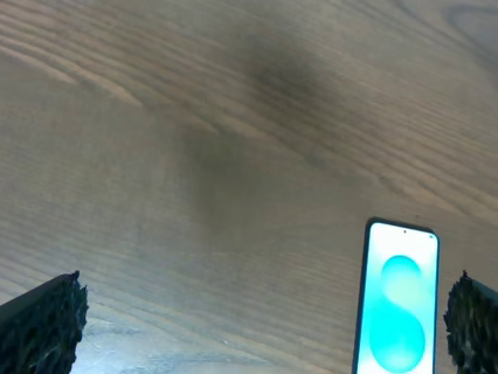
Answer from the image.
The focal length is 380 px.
Query: how far are the fingertips from the phone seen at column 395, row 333 (metres)? No need to be exact. Reply in plain English.
Result: Right now, the phone is 0.30 m from the gripper tips.
